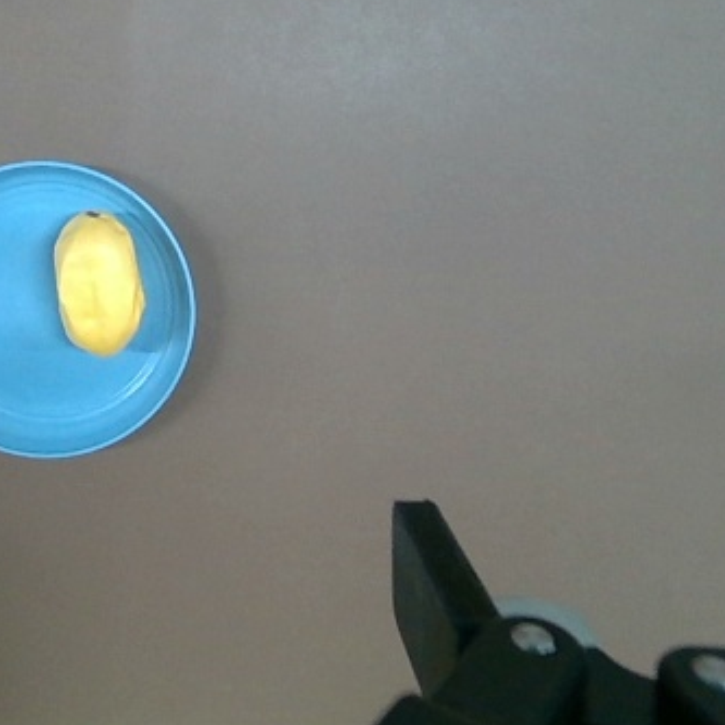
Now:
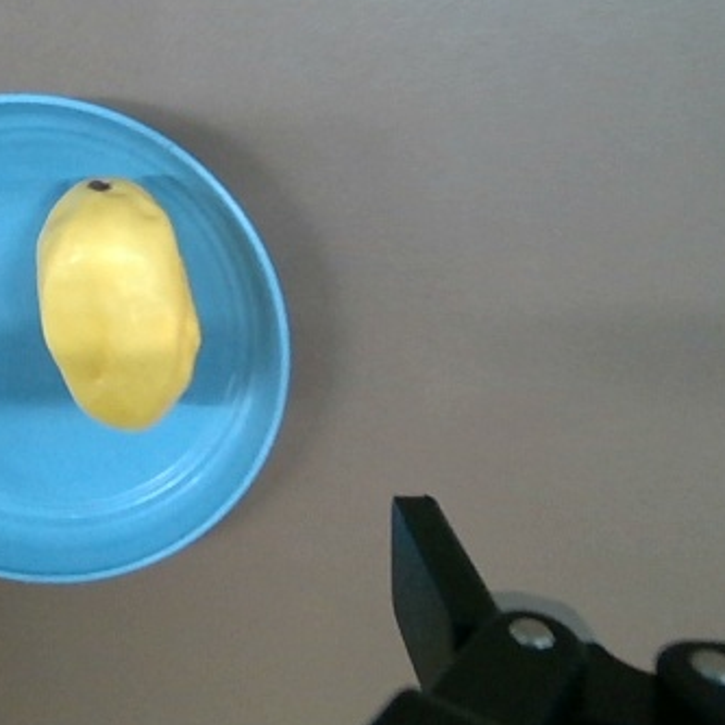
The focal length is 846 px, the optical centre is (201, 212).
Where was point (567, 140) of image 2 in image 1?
[354, 199]
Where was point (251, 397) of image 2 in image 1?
[173, 343]
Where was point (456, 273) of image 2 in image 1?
[293, 273]
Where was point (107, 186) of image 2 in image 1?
[97, 214]
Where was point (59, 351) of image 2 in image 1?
[65, 304]
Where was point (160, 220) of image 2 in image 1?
[126, 235]
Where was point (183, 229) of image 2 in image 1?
[138, 244]
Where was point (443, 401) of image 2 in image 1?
[286, 350]
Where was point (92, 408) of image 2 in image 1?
[82, 338]
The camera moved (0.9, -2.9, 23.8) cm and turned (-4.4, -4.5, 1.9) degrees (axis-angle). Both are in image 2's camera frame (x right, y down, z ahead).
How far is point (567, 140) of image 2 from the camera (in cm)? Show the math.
Match in image 1: (354, 199)
Lens distortion: small
Corrected for the turn = (354, 199) rotated by (4.4, 4.5, -1.9) degrees = (423, 127)
Parallax in x = 423 - 567 = -144 px
Pixels from centre = 423 - 201 = 222 px
Depth = (focal length · move right - pixels from centre · move ahead) / parallax = (846 · 0.9 - 222 · 23.8) / (-144) = (761.4 - 5283.6) / (-144) = -4522.2 / (-144) = 31.4 cm
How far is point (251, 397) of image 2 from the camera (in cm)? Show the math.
Match in image 1: (173, 343)
Lens distortion: small
Corrected for the turn = (173, 343) rotated by (4.4, 4.5, -1.9) degrees = (243, 277)
Parallax in y = 277 - 397 = -120 px
Pixels from centre = 277 - 212 = 65 px
Depth = (focal length · move down - pixels from centre · move ahead) / parallax = (846 · (-2.9) - 65 · 23.8) / (-120) = (-2453.4 - 1547) / (-120) = -4000.4 / (-120) = 33.3 cm
